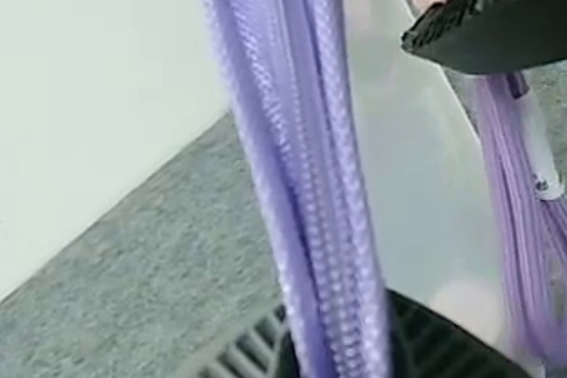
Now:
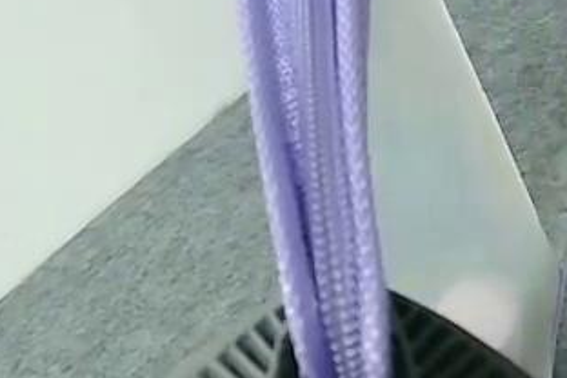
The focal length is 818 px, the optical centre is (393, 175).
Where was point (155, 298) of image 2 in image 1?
[166, 293]
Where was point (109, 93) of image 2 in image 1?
[123, 88]
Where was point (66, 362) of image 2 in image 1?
[77, 355]
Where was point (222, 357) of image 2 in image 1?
on the gripper
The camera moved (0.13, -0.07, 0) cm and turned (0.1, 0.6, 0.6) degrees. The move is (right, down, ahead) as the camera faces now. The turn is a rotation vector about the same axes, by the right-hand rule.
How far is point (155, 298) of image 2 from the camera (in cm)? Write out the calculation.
In image 1: (166, 293)
Lens distortion: small
Without the rotation = (166, 293) rotated by (-0.1, -0.6, -0.6) degrees = (158, 297)
Shift in x = 158 − 155 = 3 px, too small to triangulate
Depth by eye ≈ 44.2 cm
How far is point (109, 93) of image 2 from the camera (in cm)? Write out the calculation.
In image 1: (123, 88)
Lens distortion: small
Without the rotation = (123, 88) rotated by (-0.1, -0.6, -0.6) degrees = (113, 92)
Shift in x = 113 − 109 = 4 px, too small to triangulate
Depth by eye ≈ 51.5 cm
